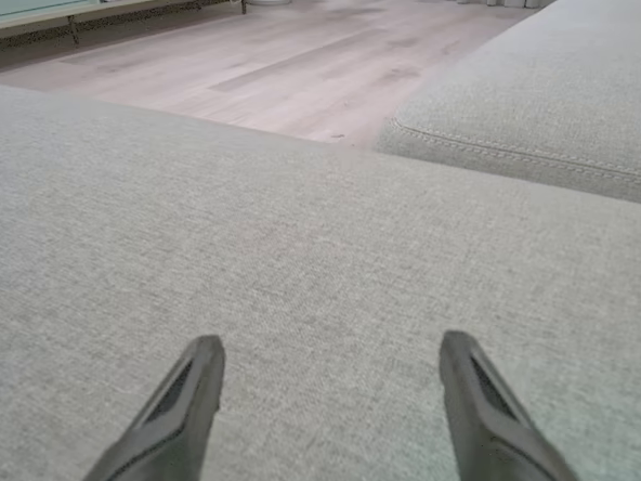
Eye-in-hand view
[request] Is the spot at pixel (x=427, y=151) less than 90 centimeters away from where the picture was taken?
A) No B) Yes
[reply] B
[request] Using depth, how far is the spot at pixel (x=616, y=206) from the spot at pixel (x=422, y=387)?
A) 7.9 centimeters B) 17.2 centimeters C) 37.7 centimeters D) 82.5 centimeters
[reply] B
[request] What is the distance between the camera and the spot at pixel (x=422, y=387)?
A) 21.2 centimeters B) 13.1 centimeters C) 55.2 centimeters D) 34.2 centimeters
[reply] B
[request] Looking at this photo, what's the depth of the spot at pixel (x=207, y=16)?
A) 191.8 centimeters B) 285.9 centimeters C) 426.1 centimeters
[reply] B
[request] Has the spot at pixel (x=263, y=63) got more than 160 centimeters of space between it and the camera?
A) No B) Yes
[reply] B
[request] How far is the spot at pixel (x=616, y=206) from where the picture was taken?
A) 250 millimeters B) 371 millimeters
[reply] A
